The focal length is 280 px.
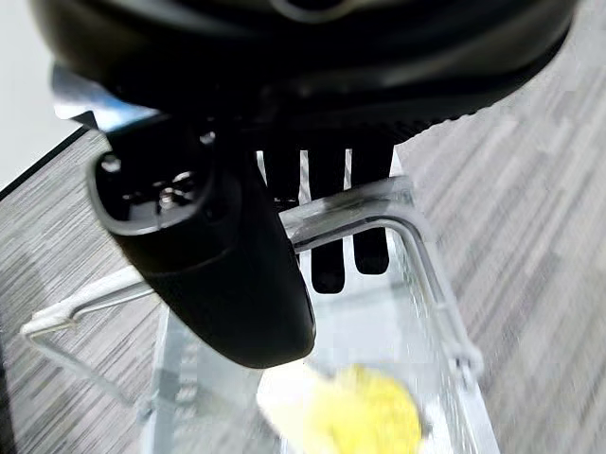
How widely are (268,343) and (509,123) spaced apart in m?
1.103

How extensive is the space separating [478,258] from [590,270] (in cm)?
19.9

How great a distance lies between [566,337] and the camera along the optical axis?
0.529 m

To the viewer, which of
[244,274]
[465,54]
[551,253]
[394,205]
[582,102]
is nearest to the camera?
[465,54]

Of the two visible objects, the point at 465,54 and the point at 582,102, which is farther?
the point at 582,102

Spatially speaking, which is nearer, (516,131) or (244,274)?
(244,274)

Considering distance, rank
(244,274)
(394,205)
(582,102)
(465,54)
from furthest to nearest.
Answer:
(582,102), (394,205), (244,274), (465,54)

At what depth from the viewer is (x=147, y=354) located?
84.6 centimetres

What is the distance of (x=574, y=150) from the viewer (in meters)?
0.750

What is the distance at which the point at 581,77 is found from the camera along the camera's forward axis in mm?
885

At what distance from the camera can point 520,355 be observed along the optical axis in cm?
53.9

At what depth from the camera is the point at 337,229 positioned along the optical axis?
0.094 m

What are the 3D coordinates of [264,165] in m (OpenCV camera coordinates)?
(-0.015, -0.028, 0.111)

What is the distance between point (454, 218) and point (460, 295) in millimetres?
224

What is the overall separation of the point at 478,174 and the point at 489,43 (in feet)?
3.014

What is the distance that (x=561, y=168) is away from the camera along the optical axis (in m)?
0.734

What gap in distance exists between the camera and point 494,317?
592 millimetres

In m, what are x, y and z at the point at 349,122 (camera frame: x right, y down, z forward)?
(0.009, -0.023, 0.057)

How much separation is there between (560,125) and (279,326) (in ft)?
3.621

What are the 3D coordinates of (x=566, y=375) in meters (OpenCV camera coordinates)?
(0.467, 0.244, 0.497)

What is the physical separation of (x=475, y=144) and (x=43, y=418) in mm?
1566

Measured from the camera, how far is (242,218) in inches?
2.48

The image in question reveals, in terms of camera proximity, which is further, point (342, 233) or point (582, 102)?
point (582, 102)
